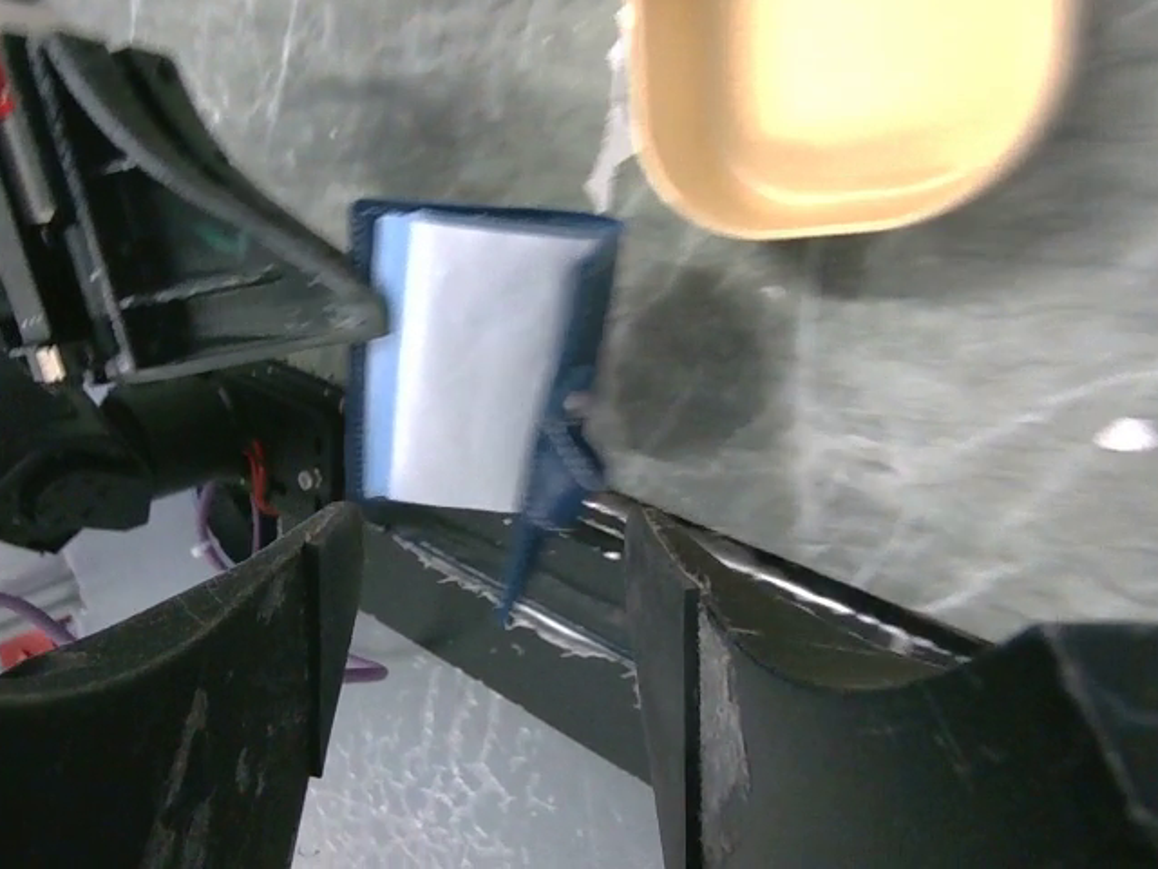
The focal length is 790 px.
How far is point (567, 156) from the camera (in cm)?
29.0
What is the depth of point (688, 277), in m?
0.272
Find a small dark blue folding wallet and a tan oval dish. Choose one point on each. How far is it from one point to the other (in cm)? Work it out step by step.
Small dark blue folding wallet: pixel (489, 276), depth ≈ 22.4 cm
Tan oval dish: pixel (836, 116), depth ≈ 22.9 cm
Difference in the image plane ≈ 11.3 cm
Depth difference = 22.9 − 22.4 = 0.5 cm
Distance = √(difference in the image plane² + depth difference²) = √(11.3² + 0.5²) = 11.3 cm
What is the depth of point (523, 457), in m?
0.241
